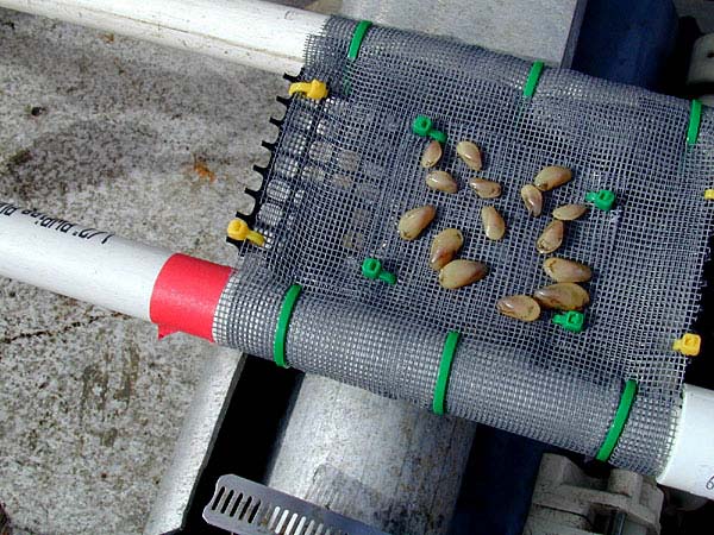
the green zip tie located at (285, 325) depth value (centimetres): 33
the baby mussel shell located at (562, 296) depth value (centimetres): 32
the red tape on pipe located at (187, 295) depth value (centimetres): 33
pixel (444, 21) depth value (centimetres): 39
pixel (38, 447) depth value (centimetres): 42
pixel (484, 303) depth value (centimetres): 33
